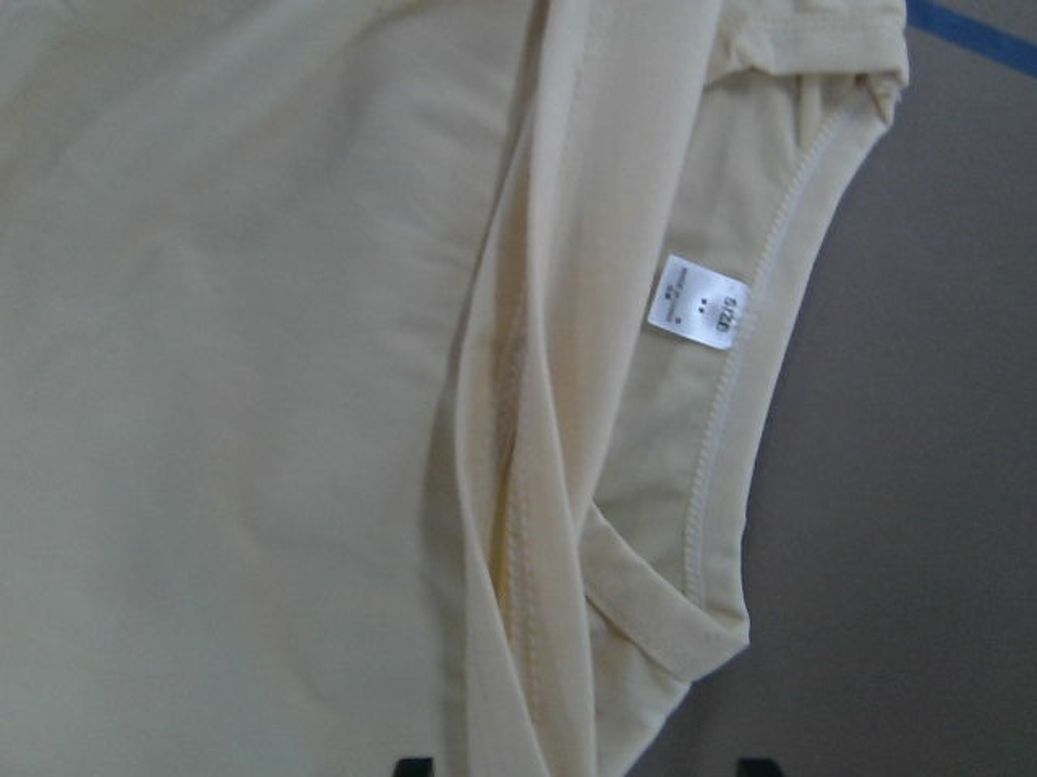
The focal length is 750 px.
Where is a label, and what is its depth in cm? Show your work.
Location: (697, 303)
Edges: (656, 287), (739, 319)
Apparent span = sqrt((739 - 656)^2 + (319 - 287)^2) = 89 px
True span ≈ 2.6 cm
Distance from the camera = focal length * true span / apparent span = 750 * 2.6 / 89 = 21.9 cm
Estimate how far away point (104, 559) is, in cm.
19.0
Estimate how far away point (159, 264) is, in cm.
19.1
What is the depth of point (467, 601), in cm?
19.7
